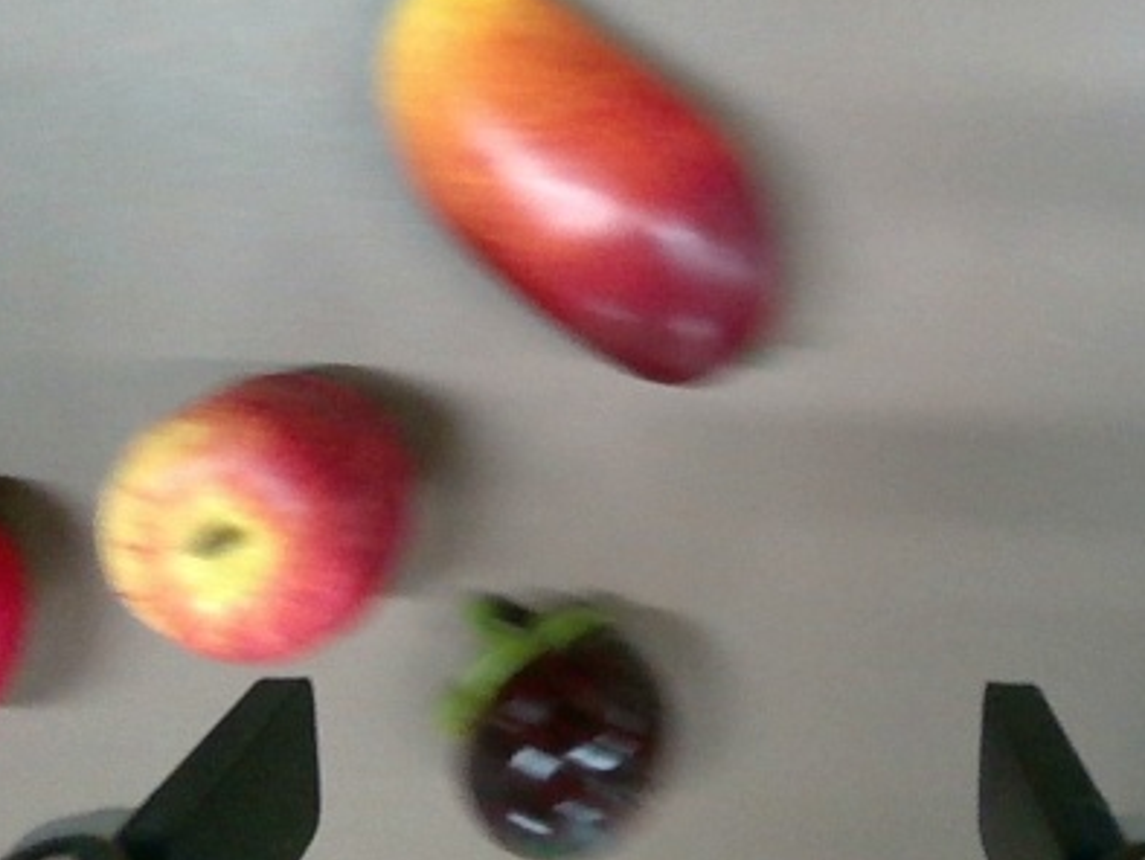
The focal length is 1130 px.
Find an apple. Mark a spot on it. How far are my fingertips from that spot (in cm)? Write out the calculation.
Where the fingertips would meet: pixel (647, 743), depth ≈ 16.4 cm
Apple: pixel (257, 512), depth ≈ 26.4 cm
Forward = object depth - fingertip depth = 26.4 - 16.4 = 10.0 cm
Right of the fingertips ≈ -9.8 cm
Down from the fingertips ≈ -1.6 cm
Straight-line distance = √(forward² + right² + down²) = √(10.0² + (-9.8)² + (-1.6)²) = 14.1 cm
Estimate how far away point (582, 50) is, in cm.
26.0
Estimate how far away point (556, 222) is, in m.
0.25
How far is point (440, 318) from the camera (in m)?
0.32
